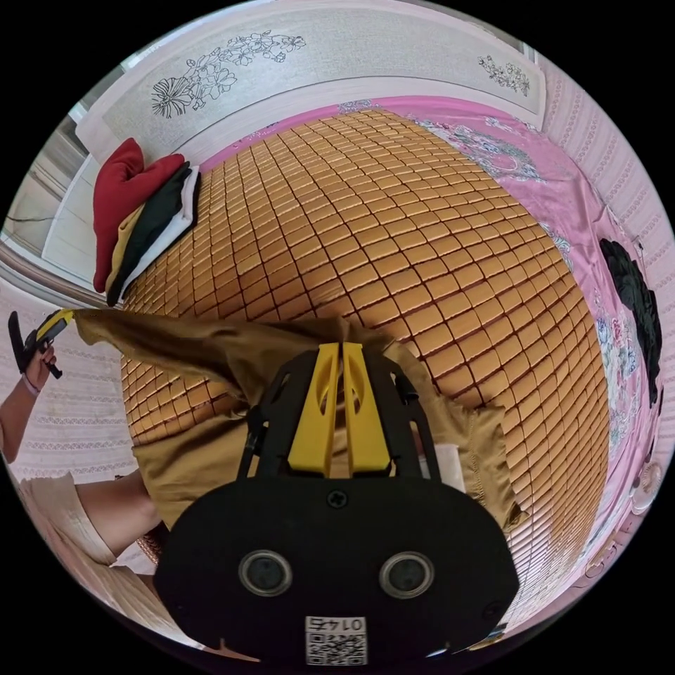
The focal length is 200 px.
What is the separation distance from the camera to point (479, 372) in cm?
15.6

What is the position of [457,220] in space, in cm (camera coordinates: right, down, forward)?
(14.6, -15.4, 18.9)

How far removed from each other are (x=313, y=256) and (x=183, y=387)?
0.733 feet

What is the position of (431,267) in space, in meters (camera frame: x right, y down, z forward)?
(0.095, -0.080, 0.182)

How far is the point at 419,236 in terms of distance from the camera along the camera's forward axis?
0.19 meters

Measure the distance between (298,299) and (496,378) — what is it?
0.697 ft

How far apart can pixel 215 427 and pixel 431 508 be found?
0.22 m

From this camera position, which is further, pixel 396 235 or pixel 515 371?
pixel 396 235

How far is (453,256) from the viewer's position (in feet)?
0.59

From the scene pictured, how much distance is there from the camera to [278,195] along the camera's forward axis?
234 mm

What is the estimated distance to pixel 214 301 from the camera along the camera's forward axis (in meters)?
0.21

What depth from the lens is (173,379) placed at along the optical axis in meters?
0.20

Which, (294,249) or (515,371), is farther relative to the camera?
(294,249)

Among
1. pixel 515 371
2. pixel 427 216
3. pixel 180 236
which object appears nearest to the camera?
pixel 515 371

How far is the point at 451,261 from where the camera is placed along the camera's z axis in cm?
18.0

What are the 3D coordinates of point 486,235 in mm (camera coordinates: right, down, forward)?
(182, -136, 180)

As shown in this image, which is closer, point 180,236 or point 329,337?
point 329,337

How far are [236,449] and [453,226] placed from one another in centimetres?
35.0

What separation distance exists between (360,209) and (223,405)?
276 mm

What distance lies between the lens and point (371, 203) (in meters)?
0.21

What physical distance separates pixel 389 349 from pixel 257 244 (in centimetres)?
20.6

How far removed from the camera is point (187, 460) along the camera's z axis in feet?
0.58

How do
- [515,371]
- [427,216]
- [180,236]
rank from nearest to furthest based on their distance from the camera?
1. [515,371]
2. [427,216]
3. [180,236]
